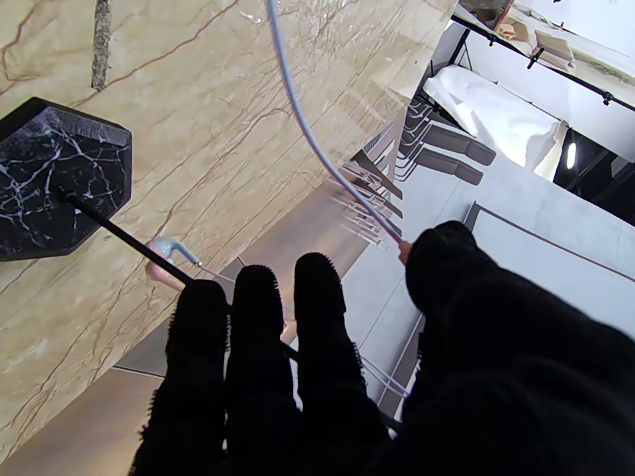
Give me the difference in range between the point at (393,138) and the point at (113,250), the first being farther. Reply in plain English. Just about 74.6 cm.
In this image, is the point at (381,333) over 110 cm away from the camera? no
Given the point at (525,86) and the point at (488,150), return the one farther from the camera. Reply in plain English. The more distant is the point at (525,86).
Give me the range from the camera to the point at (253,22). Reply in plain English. Maybe 27.0 cm.
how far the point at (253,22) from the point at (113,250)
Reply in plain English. roughly 20.3 cm
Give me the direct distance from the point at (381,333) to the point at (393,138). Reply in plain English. About 64.3 cm, straight-line.
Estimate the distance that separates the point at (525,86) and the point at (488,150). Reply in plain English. Estimated: 335.0 cm.
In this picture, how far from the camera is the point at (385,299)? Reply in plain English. I'd estimate 62.4 cm.
